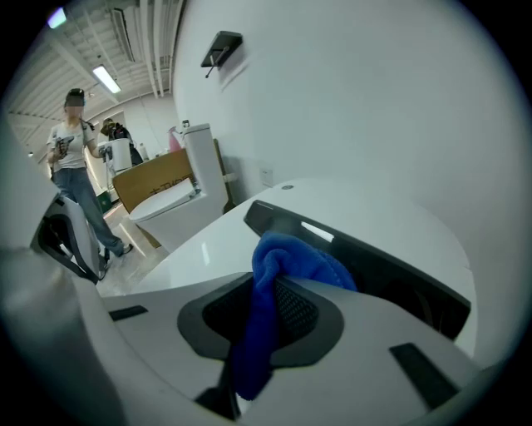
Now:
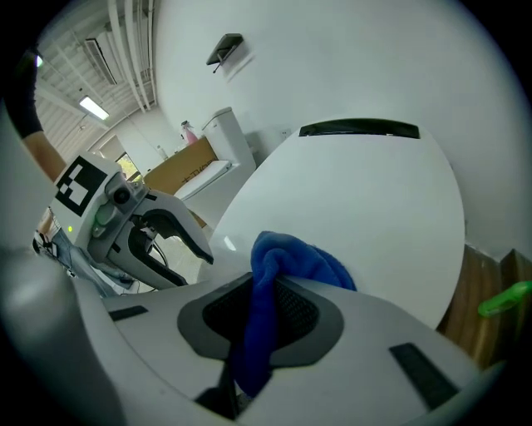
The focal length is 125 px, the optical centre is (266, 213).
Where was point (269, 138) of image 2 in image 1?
[249, 172]
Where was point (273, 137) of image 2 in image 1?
[254, 173]
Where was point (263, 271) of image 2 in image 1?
on the gripper
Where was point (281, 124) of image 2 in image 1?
[263, 160]
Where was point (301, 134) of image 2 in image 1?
[245, 216]
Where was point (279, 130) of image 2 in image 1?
[261, 167]
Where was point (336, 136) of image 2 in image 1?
hidden
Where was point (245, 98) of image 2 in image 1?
[233, 116]
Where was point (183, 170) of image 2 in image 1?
[153, 180]
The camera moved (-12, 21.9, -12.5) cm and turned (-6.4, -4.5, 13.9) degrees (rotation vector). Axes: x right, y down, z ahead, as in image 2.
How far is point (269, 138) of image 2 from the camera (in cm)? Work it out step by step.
Same point in image 1: (249, 172)
Lens distortion: too large to triangulate
Estimated depth ≈ 75.6 cm
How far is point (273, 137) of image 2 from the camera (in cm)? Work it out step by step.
Same point in image 1: (254, 173)
Lens distortion: too large to triangulate
Estimated depth ≈ 72.8 cm
